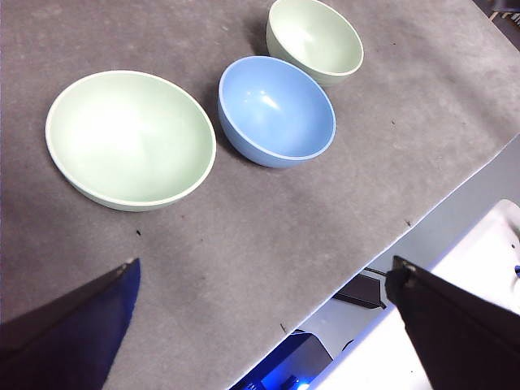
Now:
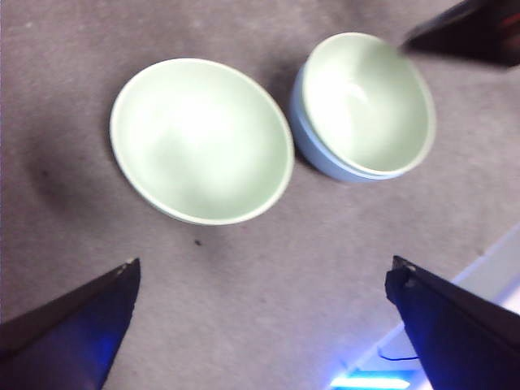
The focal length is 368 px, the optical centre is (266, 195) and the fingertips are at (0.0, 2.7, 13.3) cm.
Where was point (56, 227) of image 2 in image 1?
[5, 227]
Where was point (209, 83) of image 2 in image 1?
[138, 91]
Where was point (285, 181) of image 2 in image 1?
[212, 161]
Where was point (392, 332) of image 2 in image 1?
[327, 297]
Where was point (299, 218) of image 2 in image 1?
[234, 205]
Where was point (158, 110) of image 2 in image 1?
[93, 117]
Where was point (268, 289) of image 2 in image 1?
[208, 268]
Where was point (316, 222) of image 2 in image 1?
[251, 207]
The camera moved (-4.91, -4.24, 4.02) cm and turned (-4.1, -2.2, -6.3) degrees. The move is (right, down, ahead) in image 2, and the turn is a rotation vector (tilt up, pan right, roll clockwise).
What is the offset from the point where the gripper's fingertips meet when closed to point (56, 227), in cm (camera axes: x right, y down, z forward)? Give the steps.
Match in image 1: (5, 227)
Lens distortion: small
Without the rotation = (5, 227) rotated by (4.1, 2.2, 6.3) degrees = (25, 173)
Parallax in y = 173 − 227 = -54 px
Pixels from centre = 173 − 195 = -22 px
Depth = (focal length × move down − pixels from centre × move ahead) ÷ parallax = (368 × (-4.24) − (-22) × 4.02) ÷ (-54) = (-1560.32 − (-88.44)) ÷ (-54) = -1471.88 ÷ (-54) = 27.3 cm
Right of the camera = (x − centre x) × depth ÷ focal length = (56 − 266) × 27.3 ÷ 368 = -15.6 cm
Down from the camera = (y − centre y) × depth ÷ focal length = (227 − 195) × 27.3 ÷ 368 = 2.4 cm
From the fingertips = (right, down, depth) − fingertips = (-15.6, 2.4, 27.3) − (0.0, 2.7, 13.3) = (-15.6, -0.3, 14.0) cm
Between the fingers? no
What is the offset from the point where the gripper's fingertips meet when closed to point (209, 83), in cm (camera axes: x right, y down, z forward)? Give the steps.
Match in image 1: (138, 91)
Lens distortion: small
Without the rotation = (138, 91) rotated by (4.1, 2.2, 6.3) degrees = (164, 50)
Parallax in x = 164 − 209 = -45 px
Pixels from centre = 164 − 266 = -102 px
Depth = (focal length × move right − pixels from centre × move ahead) ÷ parallax = (368 × (-4.91) − (-102) × 4.02) ÷ (-45) = (-1806.88 − (-410.04)) ÷ (-45) = -1396.84 ÷ (-45) = 31.0 cm
Right of the camera = (x − centre x) × depth ÷ focal length = (209 − 266) × 31.0 ÷ 368 = -4.8 cm
Down from the camera = (y − centre y) × depth ÷ focal length = (83 − 195) × 31.0 ÷ 368 = -9.4 cm
From the fingertips = (right, down, depth) − fingertips = (-4.8, -9.4, 31.0) − (0.0, 2.7, 13.3) = (-4.8, -12.1, 17.7) cm
Between the fingers? no
